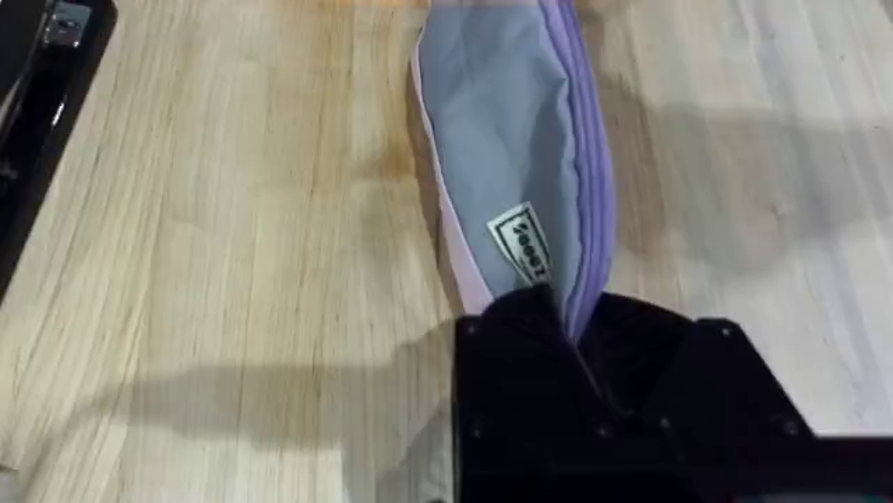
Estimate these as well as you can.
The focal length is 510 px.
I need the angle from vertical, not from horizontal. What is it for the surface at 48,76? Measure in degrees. about 63 deg
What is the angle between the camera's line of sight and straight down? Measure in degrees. about 22 deg
